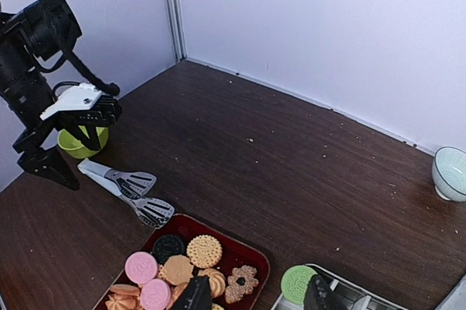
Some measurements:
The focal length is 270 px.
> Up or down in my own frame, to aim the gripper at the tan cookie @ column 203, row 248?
down
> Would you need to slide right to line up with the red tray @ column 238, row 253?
no
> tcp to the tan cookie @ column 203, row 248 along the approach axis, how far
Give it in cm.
around 18.3 cm
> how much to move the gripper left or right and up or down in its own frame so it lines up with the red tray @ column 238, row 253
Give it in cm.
2.3 cm left / 17.8 cm down
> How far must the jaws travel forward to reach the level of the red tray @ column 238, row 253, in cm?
around 18.5 cm
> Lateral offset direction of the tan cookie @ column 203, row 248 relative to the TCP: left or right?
left
